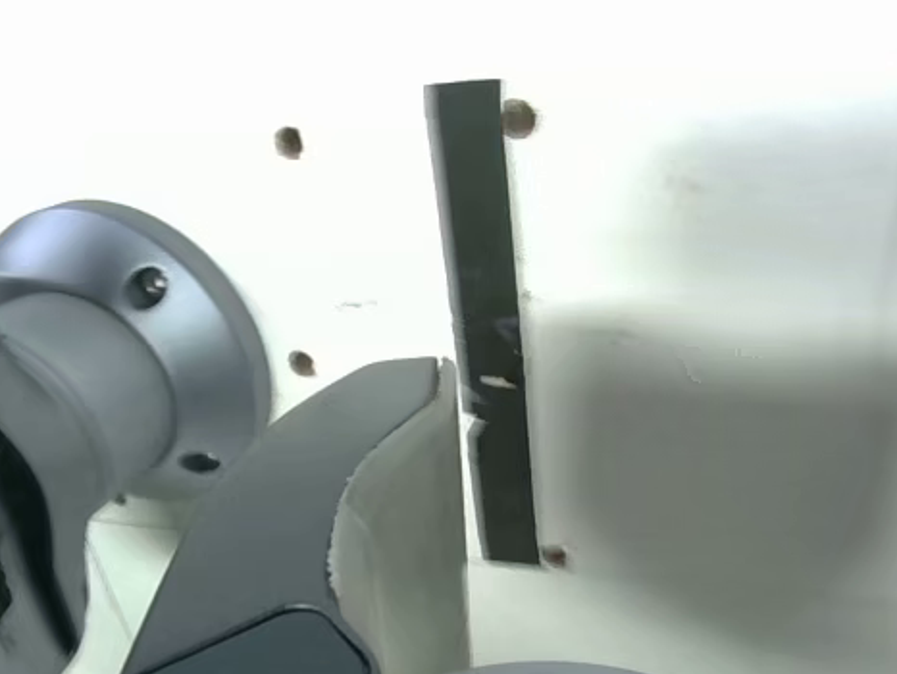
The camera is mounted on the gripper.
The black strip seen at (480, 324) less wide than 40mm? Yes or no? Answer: yes
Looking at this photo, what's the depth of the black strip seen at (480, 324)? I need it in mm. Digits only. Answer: 217
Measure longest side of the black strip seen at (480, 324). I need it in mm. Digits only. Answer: 150
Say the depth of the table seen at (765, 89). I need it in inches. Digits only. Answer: 6.6
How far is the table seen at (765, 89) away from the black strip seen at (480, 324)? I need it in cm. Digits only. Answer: 9.2
